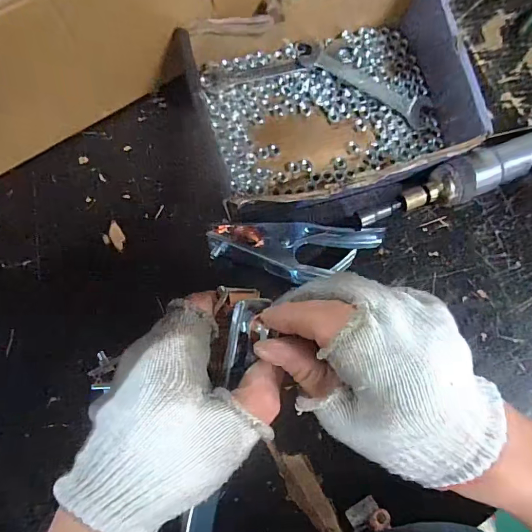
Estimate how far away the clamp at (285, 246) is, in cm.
38.1
